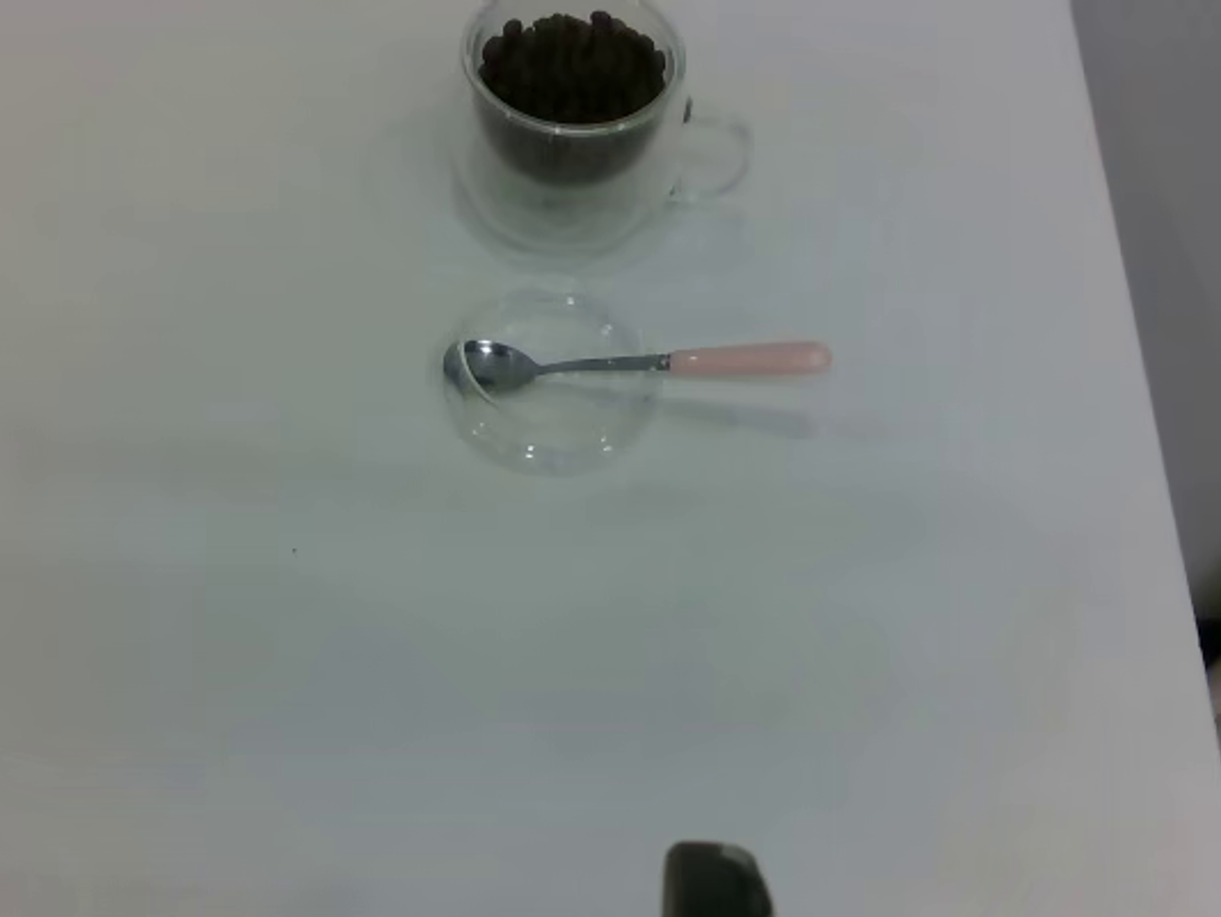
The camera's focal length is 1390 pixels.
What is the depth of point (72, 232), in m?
0.578
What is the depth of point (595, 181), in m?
0.573
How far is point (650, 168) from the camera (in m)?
0.610
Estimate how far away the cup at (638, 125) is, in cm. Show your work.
Real size: about 12.8 cm
Edges: (456, 125), (744, 125)
Size in the image = 744 - 456 = 288 px
Depth = focal length * real size / size in the image = 1390 * 12.8 / 288 = 61.8 cm
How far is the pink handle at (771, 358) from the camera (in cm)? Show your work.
Real size: about 6.2 cm
Edges: (670, 362), (830, 356)
Size in the image = sqrt((830 - 670)^2 + (362 - 356)^2) = 160 px
Depth = focal length * real size / size in the image = 1390 * 6.2 / 160 = 53.9 cm
